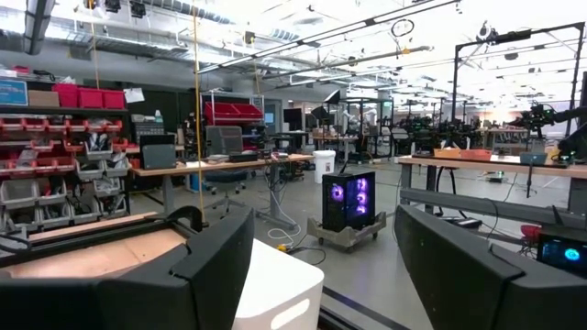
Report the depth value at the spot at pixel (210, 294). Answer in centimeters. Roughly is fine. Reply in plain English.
In camera coordinates, the spot at pixel (210, 294) has a depth of 7cm.
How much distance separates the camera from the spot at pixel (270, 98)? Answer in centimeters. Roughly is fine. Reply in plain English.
The estimated depth of the spot at pixel (270, 98) from the camera is 499cm.
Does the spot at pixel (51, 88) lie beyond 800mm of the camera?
Yes.
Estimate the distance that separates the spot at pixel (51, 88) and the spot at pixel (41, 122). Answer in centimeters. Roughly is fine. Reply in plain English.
The vector from the spot at pixel (51, 88) to the spot at pixel (41, 122) has a length of 21cm.
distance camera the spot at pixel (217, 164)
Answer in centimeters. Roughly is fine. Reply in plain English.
From the viewpoint of this photo, the spot at pixel (217, 164) is 226cm away.
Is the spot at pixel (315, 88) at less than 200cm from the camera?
No.
